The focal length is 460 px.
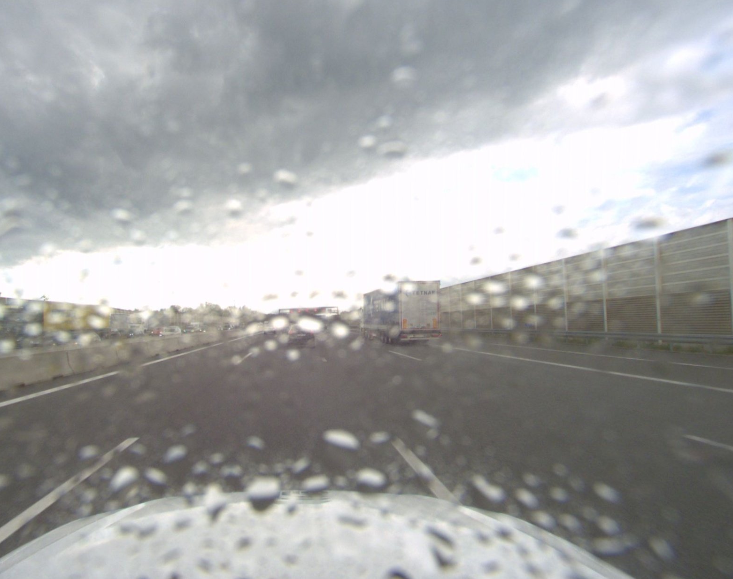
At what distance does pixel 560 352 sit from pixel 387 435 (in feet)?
57.6

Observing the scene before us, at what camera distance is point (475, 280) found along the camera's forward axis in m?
50.5

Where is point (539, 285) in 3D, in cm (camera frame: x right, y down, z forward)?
(1284, -17, 3849)

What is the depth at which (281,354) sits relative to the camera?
2180cm

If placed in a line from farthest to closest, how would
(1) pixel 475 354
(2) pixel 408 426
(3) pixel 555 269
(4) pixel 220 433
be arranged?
(3) pixel 555 269 → (1) pixel 475 354 → (2) pixel 408 426 → (4) pixel 220 433

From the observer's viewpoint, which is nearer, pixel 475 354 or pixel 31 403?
pixel 31 403

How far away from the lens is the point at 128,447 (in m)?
5.24

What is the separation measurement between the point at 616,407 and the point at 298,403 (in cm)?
540

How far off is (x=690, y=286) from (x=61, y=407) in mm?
27384

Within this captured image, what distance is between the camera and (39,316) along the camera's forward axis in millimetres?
33130

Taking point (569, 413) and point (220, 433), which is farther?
point (569, 413)

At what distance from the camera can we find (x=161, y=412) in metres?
7.39

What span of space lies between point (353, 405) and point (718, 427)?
16.6 ft

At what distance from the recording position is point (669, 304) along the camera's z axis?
1030 inches

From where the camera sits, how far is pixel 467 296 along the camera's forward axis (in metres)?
53.0

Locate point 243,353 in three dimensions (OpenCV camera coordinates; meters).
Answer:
(-6.48, 3.27, 22.56)

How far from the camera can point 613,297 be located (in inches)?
1185

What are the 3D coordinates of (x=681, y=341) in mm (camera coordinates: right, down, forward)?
(14980, 2619, 25500)

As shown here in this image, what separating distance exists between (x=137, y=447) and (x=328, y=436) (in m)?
2.50

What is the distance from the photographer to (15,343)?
102 ft

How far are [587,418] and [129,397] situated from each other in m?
8.35

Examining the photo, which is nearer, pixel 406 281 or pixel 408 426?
pixel 408 426

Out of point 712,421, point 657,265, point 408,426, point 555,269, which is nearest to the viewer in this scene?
point 408,426
